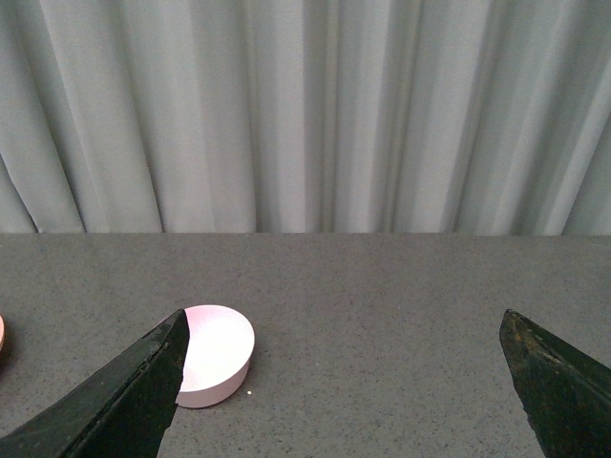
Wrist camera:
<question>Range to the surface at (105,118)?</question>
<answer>approximately 581 millimeters</answer>
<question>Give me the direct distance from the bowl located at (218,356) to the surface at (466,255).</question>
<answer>approximately 447 millimeters</answer>
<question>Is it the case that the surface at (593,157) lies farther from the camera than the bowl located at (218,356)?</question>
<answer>yes</answer>
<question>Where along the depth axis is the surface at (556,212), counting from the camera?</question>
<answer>approximately 708 millimeters</answer>
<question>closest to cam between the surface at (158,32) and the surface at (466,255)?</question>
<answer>the surface at (158,32)</answer>
